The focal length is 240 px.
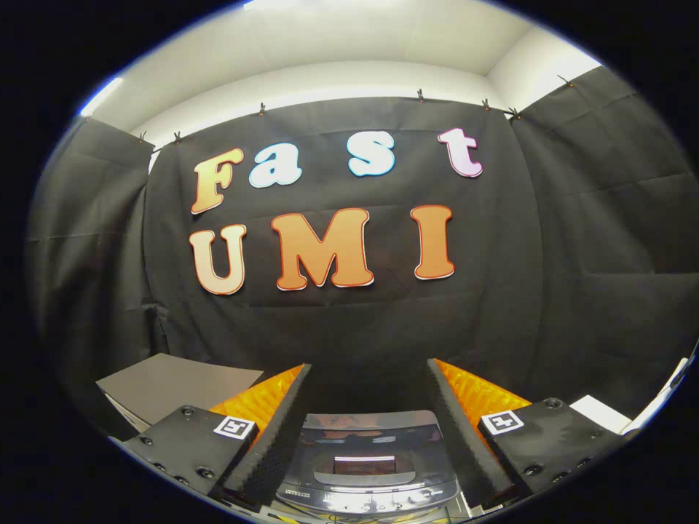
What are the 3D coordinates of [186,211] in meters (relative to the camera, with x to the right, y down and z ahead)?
(-0.807, -0.284, 0.911)

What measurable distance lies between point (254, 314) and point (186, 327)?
0.46 meters

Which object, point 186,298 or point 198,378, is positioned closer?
point 198,378

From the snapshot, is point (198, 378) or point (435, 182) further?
point (435, 182)

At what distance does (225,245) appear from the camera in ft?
2.96

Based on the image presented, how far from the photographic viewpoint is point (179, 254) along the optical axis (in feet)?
2.97

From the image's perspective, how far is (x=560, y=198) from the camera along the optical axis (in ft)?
2.27

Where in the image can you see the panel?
[178,388]

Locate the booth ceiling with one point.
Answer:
(363, 44)

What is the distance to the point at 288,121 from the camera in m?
0.93

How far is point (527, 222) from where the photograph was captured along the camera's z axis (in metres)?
0.85

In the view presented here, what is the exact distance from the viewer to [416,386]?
2.828 ft

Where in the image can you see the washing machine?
(367, 465)

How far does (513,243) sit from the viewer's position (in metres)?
0.86

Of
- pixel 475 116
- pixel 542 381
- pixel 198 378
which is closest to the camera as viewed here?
pixel 198 378

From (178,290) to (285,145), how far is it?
93.7 centimetres

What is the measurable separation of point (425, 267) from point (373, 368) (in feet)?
1.71

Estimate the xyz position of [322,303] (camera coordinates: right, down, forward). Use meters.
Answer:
(-0.103, 0.179, 0.882)

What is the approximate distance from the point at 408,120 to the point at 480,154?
15.84 inches

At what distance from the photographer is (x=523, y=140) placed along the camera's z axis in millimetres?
824
